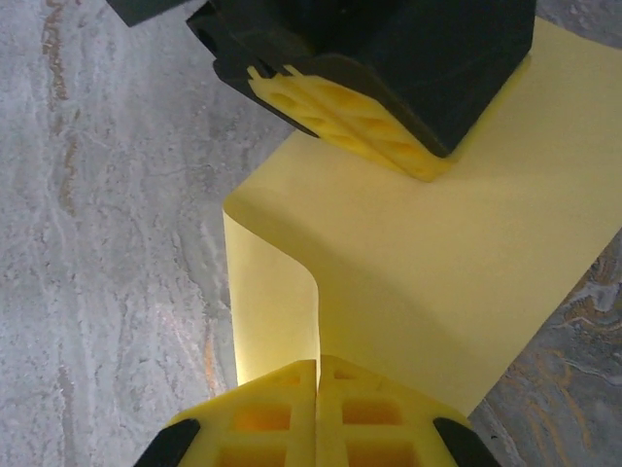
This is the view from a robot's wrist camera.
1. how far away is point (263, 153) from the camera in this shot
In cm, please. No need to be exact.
14 centimeters
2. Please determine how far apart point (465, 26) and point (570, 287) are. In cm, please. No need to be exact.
8 centimeters
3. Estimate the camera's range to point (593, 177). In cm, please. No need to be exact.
11 centimeters
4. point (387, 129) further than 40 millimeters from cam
Yes
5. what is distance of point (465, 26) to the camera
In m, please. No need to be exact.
0.07 meters
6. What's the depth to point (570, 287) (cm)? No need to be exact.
11 centimeters
